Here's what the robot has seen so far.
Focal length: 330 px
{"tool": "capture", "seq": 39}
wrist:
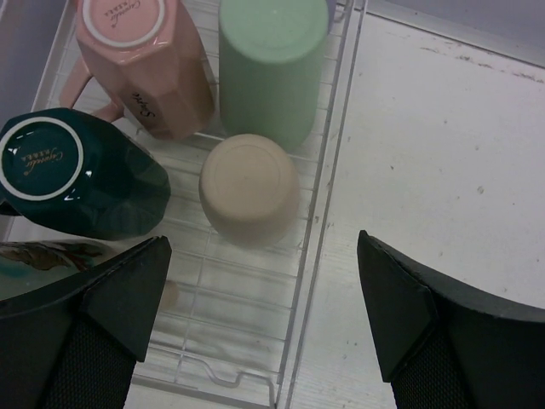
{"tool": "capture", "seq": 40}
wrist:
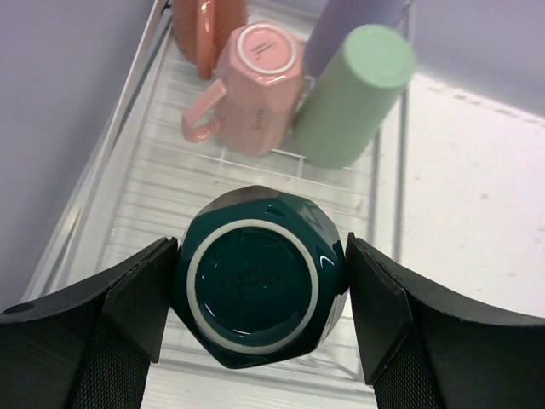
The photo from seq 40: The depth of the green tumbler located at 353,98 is 26.7 cm.
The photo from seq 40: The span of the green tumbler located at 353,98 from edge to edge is 6.7 cm.
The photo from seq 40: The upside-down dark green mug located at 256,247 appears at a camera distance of 12.2 cm.
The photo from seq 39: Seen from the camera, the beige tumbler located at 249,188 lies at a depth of 18.5 cm.
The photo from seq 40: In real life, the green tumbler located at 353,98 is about 14.5 cm long.
